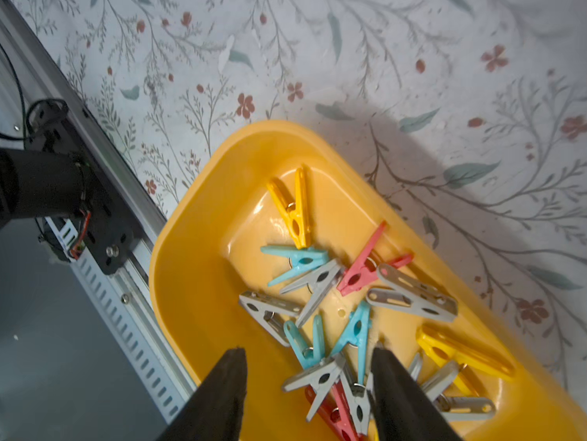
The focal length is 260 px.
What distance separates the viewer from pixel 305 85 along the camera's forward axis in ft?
0.67

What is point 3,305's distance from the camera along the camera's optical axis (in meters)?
0.41

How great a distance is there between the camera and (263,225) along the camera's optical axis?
224 millimetres

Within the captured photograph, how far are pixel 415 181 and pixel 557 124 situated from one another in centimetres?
8.2

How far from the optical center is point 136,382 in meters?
0.31

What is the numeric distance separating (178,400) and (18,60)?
434mm

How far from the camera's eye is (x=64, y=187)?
0.905 feet

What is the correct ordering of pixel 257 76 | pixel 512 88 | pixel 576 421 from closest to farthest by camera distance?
pixel 576 421, pixel 512 88, pixel 257 76

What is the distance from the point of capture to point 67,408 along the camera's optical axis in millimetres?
369

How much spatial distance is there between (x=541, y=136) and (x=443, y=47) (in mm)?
79

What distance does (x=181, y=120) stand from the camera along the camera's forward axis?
0.839 ft

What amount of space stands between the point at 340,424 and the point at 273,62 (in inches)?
10.59

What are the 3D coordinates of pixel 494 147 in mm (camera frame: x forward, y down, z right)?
(158, -43, 127)

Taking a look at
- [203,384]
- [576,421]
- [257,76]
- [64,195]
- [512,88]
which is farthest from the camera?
[64,195]

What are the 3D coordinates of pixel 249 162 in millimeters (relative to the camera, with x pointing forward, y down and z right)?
(180, -37, -30)

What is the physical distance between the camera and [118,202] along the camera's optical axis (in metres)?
0.28

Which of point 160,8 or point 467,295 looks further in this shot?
point 160,8

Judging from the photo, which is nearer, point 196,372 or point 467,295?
point 467,295

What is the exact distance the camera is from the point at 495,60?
0.507 feet

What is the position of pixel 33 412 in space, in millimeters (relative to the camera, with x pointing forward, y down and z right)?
(405, 259, -375)

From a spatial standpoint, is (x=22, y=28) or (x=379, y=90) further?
(x=22, y=28)

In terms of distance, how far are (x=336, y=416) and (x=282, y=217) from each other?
0.15 metres

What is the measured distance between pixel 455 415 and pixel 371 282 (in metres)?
0.09
